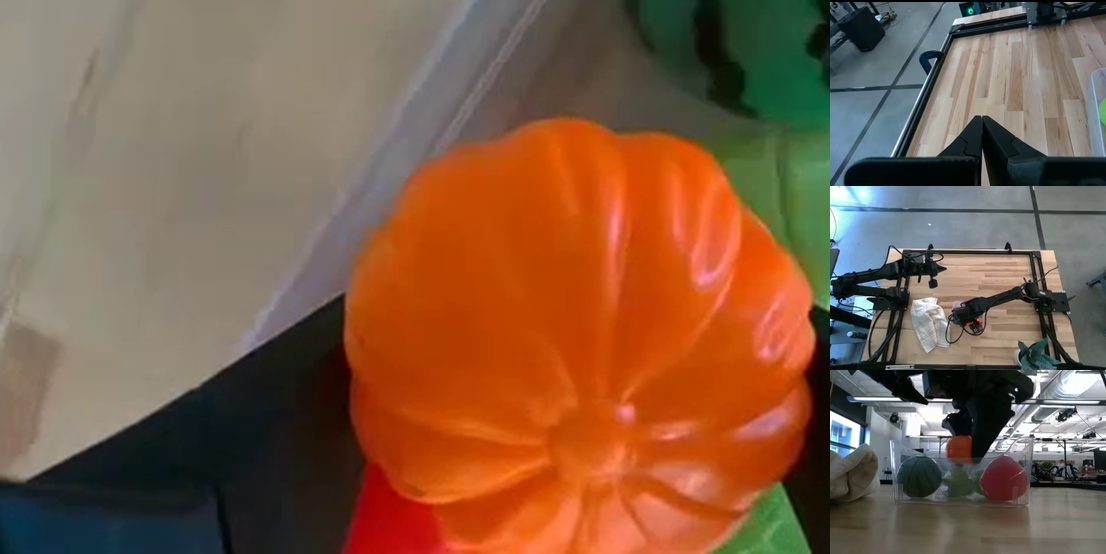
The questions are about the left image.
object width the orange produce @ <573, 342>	5 cm.
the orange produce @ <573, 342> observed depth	7 cm.
